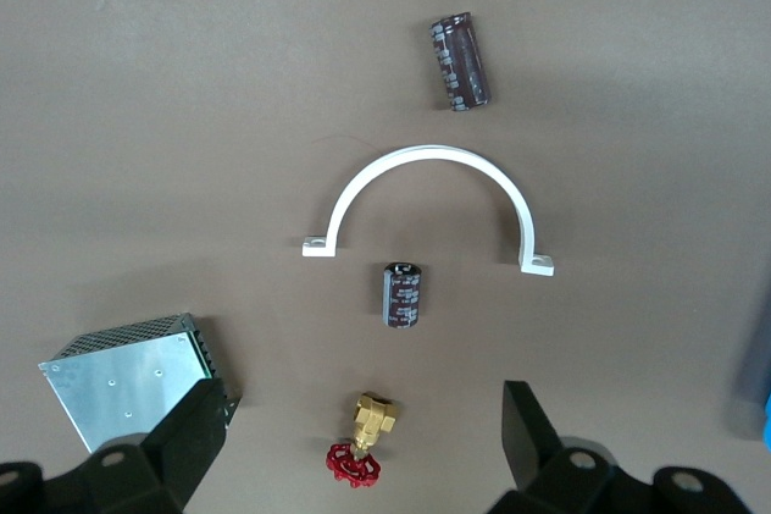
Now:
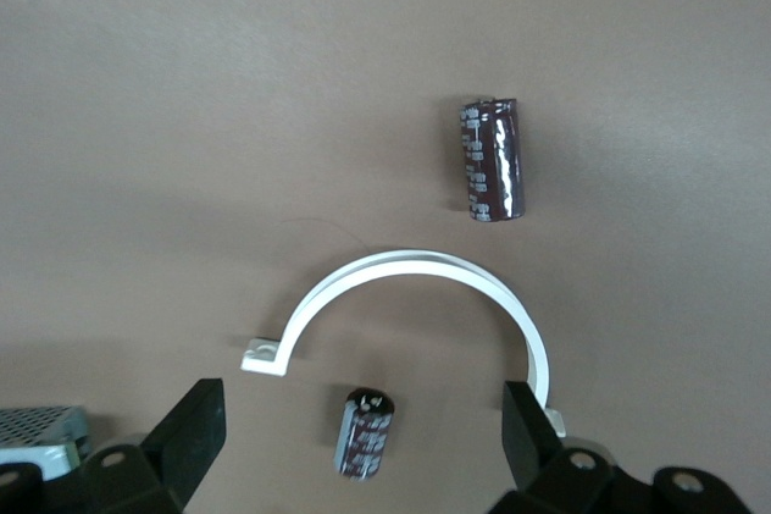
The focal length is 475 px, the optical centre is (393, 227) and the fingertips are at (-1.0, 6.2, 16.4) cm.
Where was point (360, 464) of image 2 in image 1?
[402, 315]
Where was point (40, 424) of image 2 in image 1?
[165, 326]
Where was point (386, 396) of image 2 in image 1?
[413, 264]
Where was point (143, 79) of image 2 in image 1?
[191, 52]
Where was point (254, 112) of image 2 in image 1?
[277, 62]
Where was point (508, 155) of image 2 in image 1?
[469, 56]
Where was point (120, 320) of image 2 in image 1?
[205, 241]
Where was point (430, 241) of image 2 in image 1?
[425, 136]
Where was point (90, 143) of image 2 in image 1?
[161, 107]
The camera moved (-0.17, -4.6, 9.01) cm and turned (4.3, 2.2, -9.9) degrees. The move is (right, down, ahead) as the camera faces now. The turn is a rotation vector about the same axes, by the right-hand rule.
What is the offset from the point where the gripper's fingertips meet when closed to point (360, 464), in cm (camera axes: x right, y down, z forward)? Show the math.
Same point in image 1: (402, 315)
Lens distortion: small
Without the rotation = (402, 315) rotated by (-4.3, -2.2, 9.9) degrees = (365, 351)
Parallax in y = 351 − 464 = -113 px
Pixels from centre = 351 − 227 = 124 px
Depth = (focal length × move down − pixels from centre × move ahead) ÷ parallax = (475 × (-4.6) − 124 × 9.01) ÷ (-113) = (-2185 − 1117.24) ÷ (-113) = -3302.24 ÷ (-113) = 29.2 cm
Right of the camera = (x − centre x) × depth ÷ focal length = (360 − 393) × 29.2 ÷ 475 = -2.0 cm
Down from the camera = (y − centre y) × depth ÷ focal length = (464 − 227) × 29.2 ÷ 475 = 14.6 cm
Offset = (right, down, depth) − fingertips = (-2.0, 14.6, 29.2) − (-1.0, 6.2, 16.4) = (-1.0, 8.4, 12.8) cm
Between the fingers? no
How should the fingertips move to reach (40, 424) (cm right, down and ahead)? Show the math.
Same point in image 1: (165, 326)
Lens distortion: small
Without the rotation = (165, 326) rotated by (-4.3, -2.2, 9.9) degrees = (121, 322)
Parallax in y = 322 − 424 = -102 px
Pixels from centre = 322 − 227 = 95 px
Depth = (focal length × move down − pixels from centre × move ahead) ÷ parallax = (475 × (-4.6) − 95 × 9.01) ÷ (-102) = (-2185 − 855.95) ÷ (-102) = -3040.95 ÷ (-102) = 29.8 cm
Right of the camera ≈ -22.4 cm
Down from the camera ≈ 12.5 cm
Offset = (right, down, depth) − fingertips = (-22.4, 12.5, 29.8) − (-1.0, 6.2, 16.4) = (-21.4, 6.3, 13.4) cm
Between the fingers? no
